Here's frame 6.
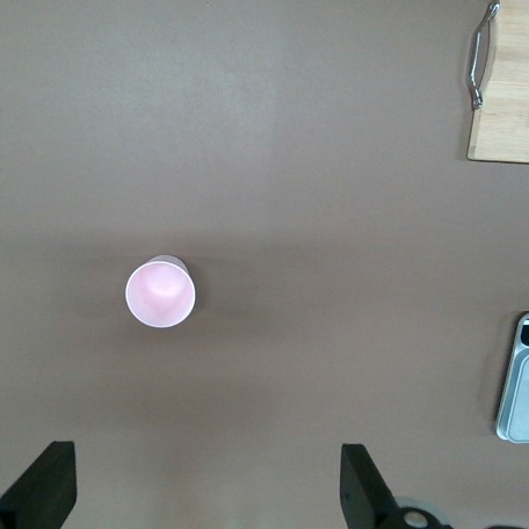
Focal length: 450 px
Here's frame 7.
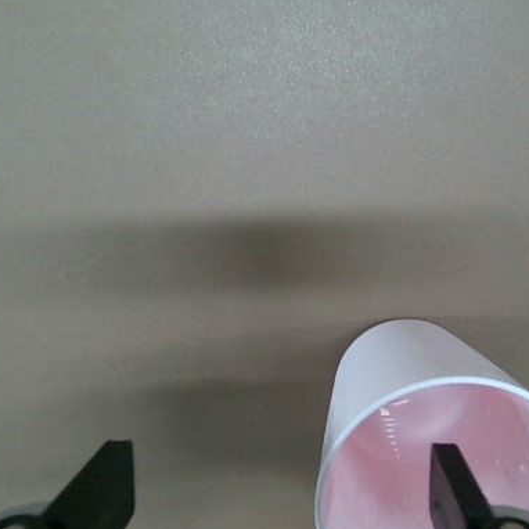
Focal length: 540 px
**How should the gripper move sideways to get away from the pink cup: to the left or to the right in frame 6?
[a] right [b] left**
[a]

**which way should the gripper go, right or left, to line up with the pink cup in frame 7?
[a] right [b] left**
[a]

